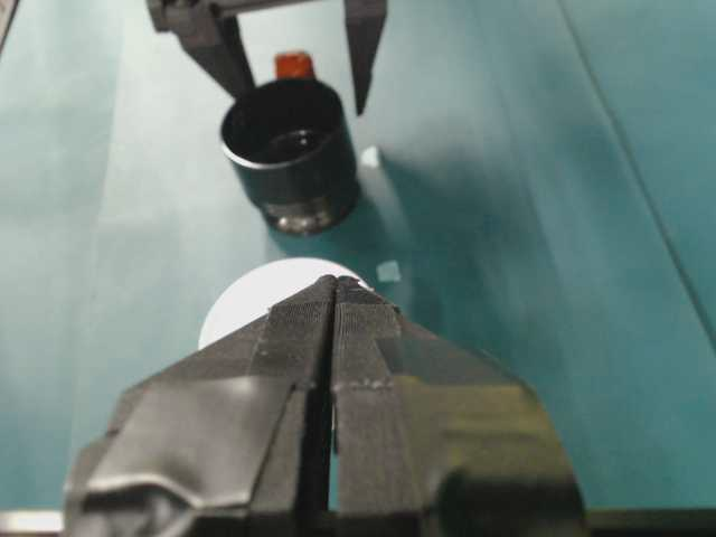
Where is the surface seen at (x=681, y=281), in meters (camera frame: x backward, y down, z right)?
(-0.368, -0.011, 0.164)

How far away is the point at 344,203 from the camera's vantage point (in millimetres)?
412

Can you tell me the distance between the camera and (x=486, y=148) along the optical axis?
44.1 cm

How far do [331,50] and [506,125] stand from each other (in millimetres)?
156

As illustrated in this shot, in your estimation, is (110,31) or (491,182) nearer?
(491,182)

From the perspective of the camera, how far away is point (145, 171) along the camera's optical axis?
1.591 ft

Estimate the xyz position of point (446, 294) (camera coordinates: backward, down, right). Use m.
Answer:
(-0.387, -0.004, 0.041)

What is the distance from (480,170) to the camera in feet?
1.417

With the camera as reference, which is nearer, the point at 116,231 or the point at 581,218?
the point at 581,218

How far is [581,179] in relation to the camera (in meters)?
0.415

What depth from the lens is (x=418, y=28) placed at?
51.9cm

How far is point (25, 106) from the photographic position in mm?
555

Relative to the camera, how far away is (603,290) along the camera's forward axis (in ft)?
1.220

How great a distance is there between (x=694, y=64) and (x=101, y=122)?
1.381 feet

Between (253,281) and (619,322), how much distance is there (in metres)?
0.187

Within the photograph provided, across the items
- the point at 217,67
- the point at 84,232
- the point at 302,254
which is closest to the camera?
the point at 217,67

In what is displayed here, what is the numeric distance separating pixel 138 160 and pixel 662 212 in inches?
13.68

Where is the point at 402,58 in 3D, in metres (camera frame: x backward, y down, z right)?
(-0.503, -0.175, 0.021)

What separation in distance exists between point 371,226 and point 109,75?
11.22 inches

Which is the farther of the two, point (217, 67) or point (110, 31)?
point (110, 31)

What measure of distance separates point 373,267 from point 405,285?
24mm

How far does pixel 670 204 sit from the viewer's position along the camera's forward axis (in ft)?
1.297

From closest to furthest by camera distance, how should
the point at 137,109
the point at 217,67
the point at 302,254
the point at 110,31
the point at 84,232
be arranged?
1. the point at 217,67
2. the point at 302,254
3. the point at 84,232
4. the point at 137,109
5. the point at 110,31
